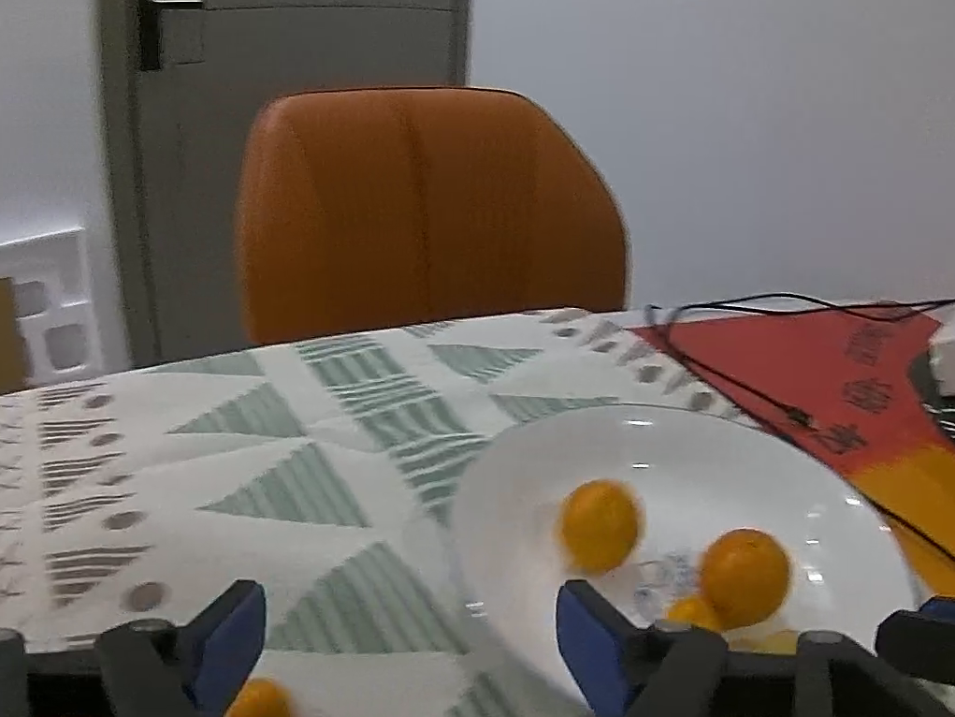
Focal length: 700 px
**Question:** Does a 2 centimeters opening suffice to grasp the small orange at [596, 523] across its width?
1: No 2: Yes
**Answer:** 1

